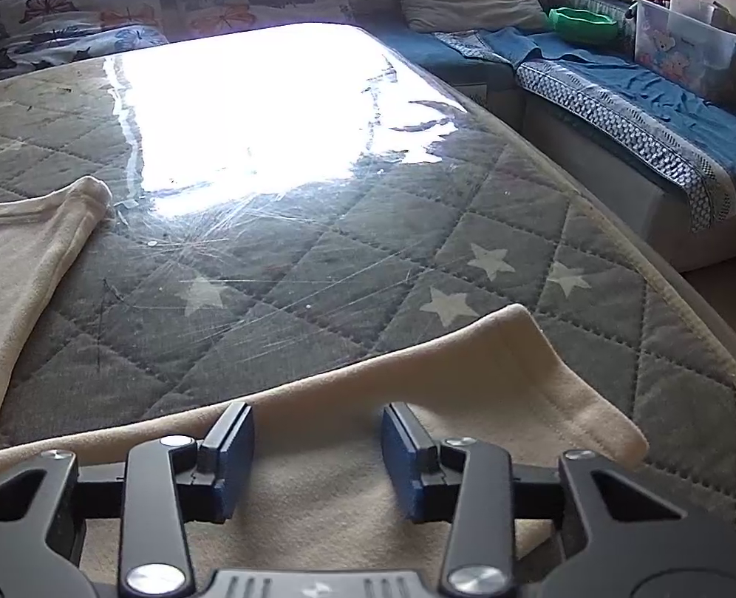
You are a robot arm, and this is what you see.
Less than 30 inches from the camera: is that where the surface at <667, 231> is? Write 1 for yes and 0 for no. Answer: 0
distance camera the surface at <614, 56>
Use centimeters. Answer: 167.3 centimeters
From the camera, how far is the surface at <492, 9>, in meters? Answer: 1.833 meters
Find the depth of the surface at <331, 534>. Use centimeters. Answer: 13.1 centimeters
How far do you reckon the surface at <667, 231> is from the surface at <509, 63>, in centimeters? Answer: 72.1 centimeters
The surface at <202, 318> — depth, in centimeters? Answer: 21.1 centimeters
